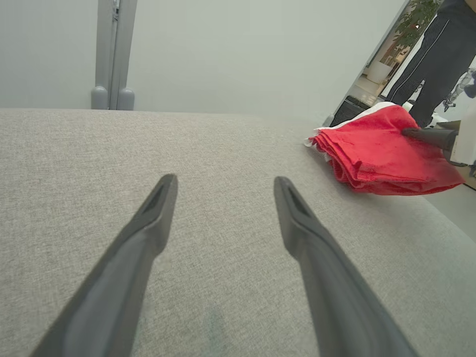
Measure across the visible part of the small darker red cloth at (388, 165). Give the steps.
Real size ≈ 13.3 cm
Opposite edges: (371, 113), (399, 195)
Size in pixels = √((399 − 371)² + (195 − 113)²) = 87 px
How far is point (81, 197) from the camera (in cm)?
18.7
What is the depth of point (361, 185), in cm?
32.4
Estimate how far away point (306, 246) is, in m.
0.076
